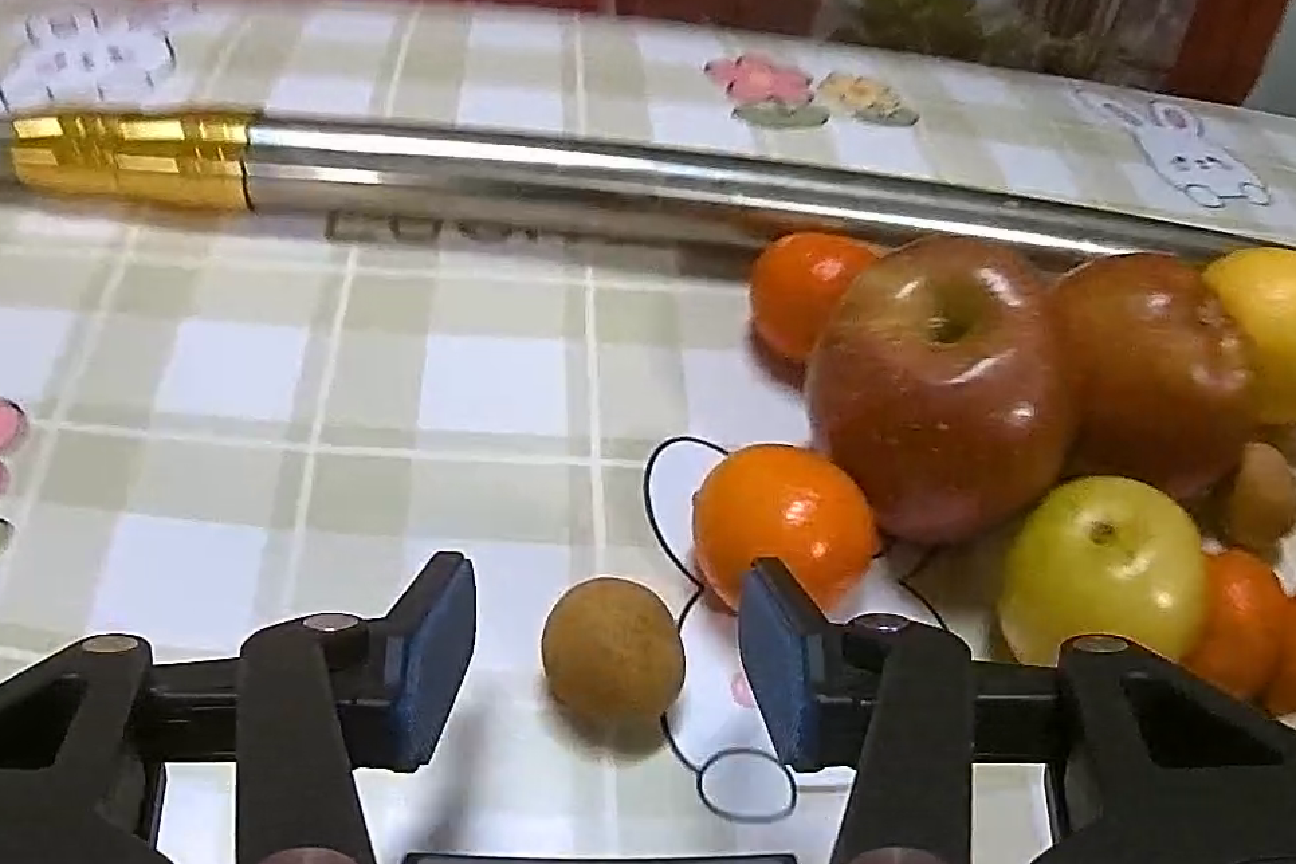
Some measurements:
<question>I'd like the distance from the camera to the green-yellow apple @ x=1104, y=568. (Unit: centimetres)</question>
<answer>17.7 centimetres</answer>
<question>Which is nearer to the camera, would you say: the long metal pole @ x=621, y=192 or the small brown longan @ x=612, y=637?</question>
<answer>The small brown longan</answer>
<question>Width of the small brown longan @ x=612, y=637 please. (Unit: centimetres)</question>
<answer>2.6 centimetres</answer>
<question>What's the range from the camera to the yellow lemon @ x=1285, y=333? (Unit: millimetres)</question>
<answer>237 millimetres</answer>
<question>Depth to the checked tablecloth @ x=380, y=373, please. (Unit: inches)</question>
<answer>9.5 inches</answer>
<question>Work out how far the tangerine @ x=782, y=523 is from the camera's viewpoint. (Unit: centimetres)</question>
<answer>18.8 centimetres</answer>
